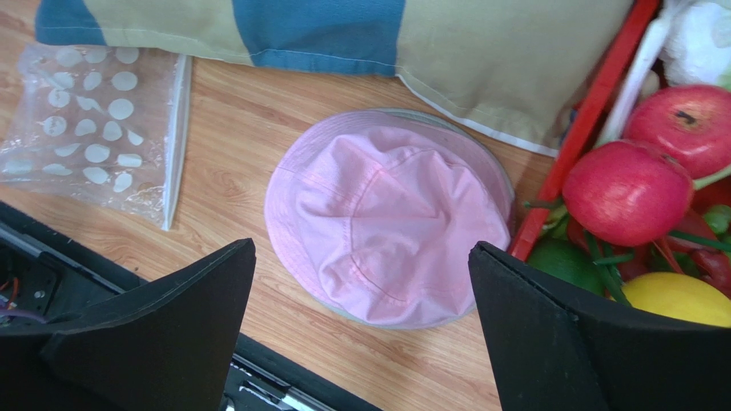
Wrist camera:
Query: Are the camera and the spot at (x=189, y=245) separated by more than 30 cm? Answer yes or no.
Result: Yes
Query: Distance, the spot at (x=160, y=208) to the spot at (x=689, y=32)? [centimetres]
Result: 58.5 cm
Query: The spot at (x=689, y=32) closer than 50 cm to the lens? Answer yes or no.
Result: Yes
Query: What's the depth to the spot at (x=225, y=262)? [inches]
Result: 4.7 in
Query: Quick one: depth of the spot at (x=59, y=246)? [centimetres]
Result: 53.1 cm
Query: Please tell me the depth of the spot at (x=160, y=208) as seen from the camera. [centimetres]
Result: 49.1 cm
